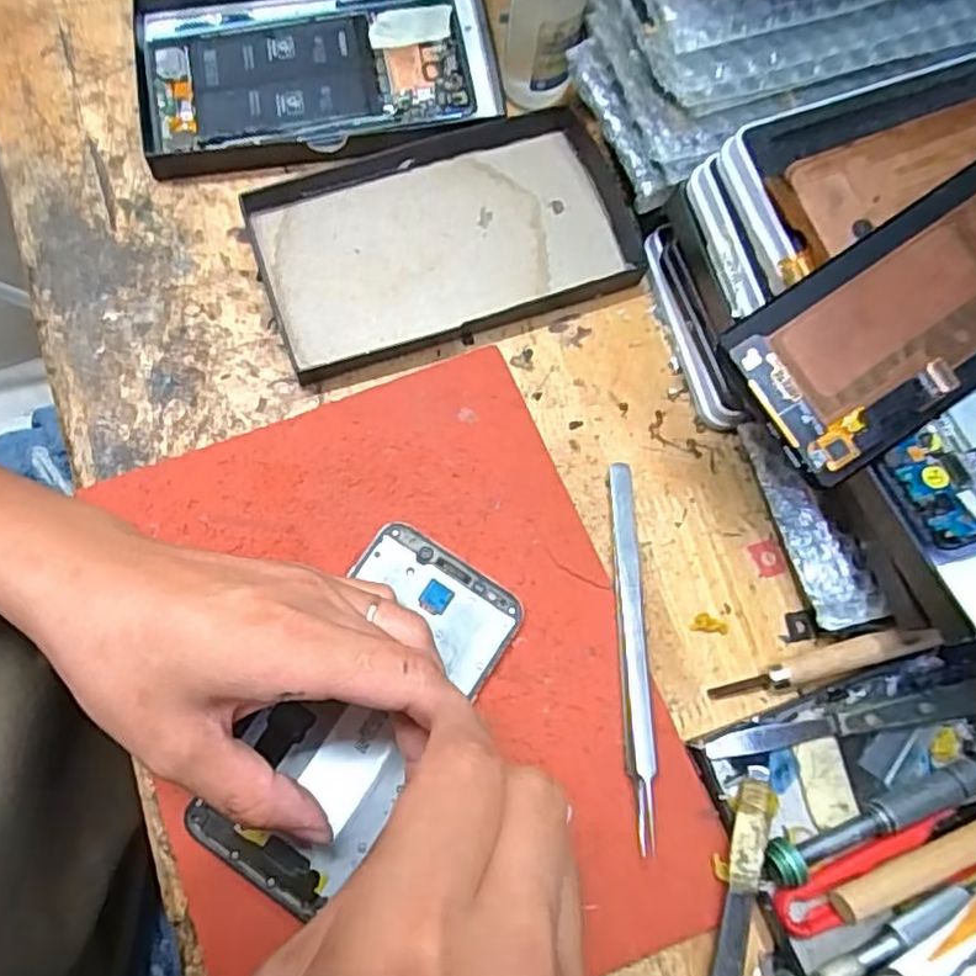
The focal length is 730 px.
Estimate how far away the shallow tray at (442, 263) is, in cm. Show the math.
Opposite edges: (264, 291), (623, 184)
Physical span ~ 17.8 cm
Span in pixels = sqrt((623 - 264)**2 + (291 - 184)**2) = 375 px
Distance from the camera = focal length * physical span / span in pixels = 730 * 17.8 / 375 = 34.7 cm
